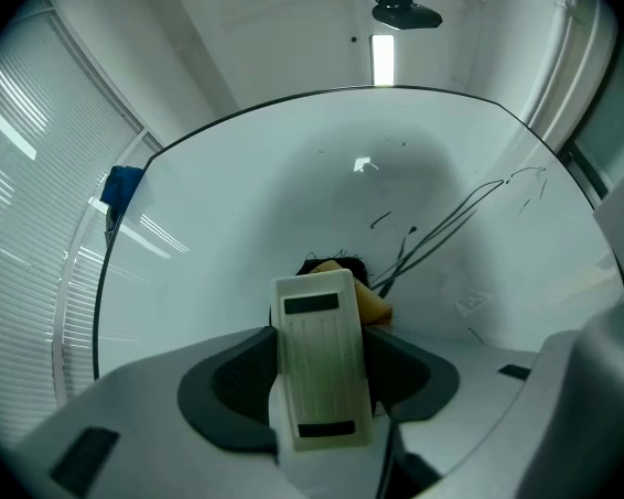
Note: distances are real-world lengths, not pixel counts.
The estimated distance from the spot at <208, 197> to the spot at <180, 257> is 8.3cm.
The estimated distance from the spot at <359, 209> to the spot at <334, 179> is 4.9cm.
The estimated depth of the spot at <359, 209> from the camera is 15.0cm.
